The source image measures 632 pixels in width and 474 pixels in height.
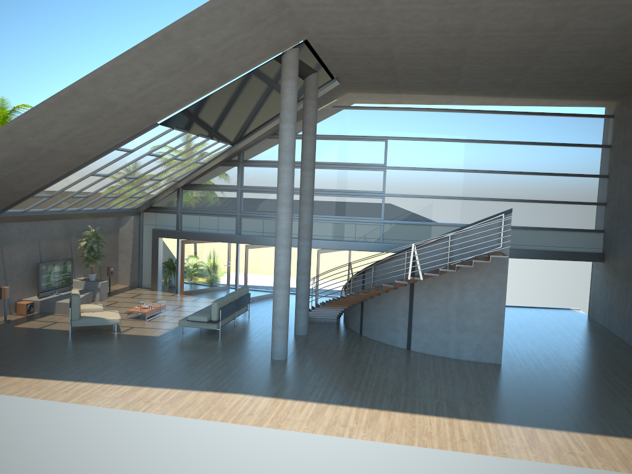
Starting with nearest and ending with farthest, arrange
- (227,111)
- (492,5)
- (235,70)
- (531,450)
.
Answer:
1. (531,450)
2. (492,5)
3. (235,70)
4. (227,111)

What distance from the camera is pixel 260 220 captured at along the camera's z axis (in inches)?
744

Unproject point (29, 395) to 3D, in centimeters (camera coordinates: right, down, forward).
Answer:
(-508, 281, 972)

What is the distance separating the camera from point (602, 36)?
10.8 m

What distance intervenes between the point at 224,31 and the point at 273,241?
31.6 ft

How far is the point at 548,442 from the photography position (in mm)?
8684

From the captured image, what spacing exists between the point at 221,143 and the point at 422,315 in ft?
26.1

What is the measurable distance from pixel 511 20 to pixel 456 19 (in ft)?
3.33

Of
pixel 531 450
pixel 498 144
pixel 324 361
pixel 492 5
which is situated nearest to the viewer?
pixel 531 450

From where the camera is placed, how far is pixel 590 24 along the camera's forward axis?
1014cm

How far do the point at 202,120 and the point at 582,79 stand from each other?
10106mm

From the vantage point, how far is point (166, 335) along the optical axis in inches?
554

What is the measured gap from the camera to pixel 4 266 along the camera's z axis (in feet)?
50.1

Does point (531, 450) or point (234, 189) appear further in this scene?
point (234, 189)

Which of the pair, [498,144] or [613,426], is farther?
[498,144]

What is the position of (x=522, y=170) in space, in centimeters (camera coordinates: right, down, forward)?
(673, -218, 1785)

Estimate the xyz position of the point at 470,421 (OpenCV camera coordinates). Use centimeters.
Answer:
(264, 316, 936)

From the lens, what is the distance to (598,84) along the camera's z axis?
1505 cm

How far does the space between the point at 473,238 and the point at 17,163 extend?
999cm

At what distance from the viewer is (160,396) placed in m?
9.91

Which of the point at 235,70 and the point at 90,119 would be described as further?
the point at 235,70

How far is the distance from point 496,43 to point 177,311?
1157 cm

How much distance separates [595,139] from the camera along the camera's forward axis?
58.2 ft
